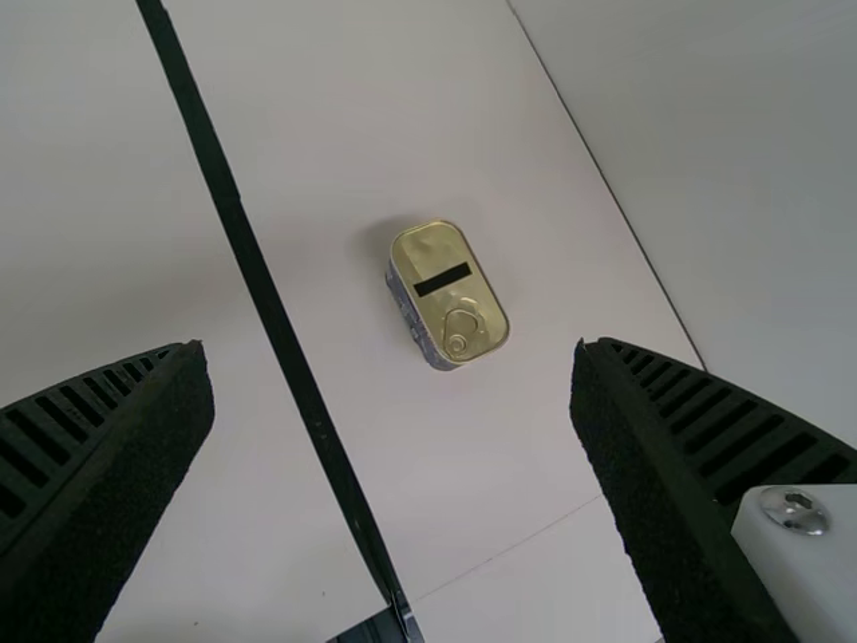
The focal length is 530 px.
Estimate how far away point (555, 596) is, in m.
0.37
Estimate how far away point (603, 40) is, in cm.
42.9
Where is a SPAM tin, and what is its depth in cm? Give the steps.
Location: (449, 290)
Edges: (411, 228), (476, 358)
Span in pixels = √((476 - 411)² + (358 - 228)²) = 145 px
Real span ≈ 10.0 cm
Depth = focal length · real span / span in pixels = 530 · 10.0 / 145 = 36.6 cm
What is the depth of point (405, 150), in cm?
43.7
